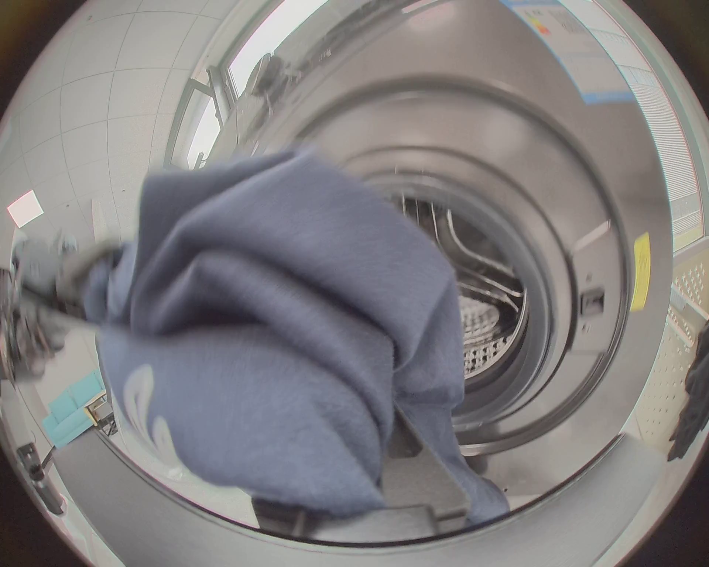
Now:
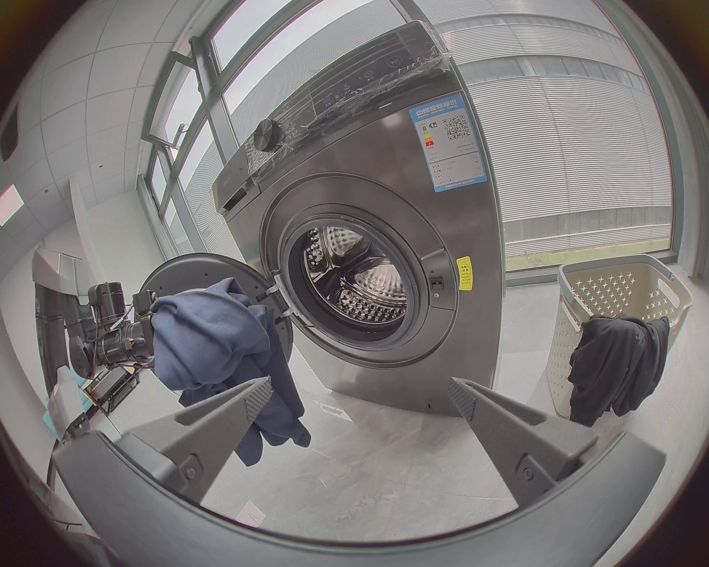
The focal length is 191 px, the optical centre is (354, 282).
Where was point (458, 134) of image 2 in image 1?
moved
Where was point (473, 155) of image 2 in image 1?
moved
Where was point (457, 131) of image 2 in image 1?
moved
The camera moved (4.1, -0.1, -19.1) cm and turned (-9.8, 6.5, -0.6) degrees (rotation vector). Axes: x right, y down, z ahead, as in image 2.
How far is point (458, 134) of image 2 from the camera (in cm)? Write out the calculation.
Same point in image 1: it moved, so can't triangulate
Depth by eye: about 17.5 cm
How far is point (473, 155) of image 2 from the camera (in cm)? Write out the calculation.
Same point in image 1: it moved, so can't triangulate
Depth by eye: about 18.0 cm
